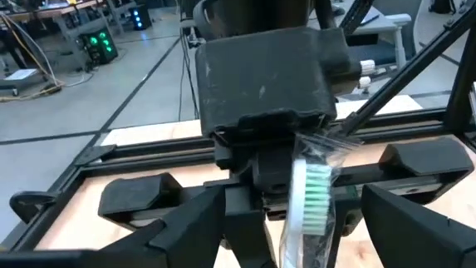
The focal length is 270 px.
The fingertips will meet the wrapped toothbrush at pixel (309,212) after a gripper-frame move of 0.006 metres to the right, 0.006 metres down and 0.004 metres back.
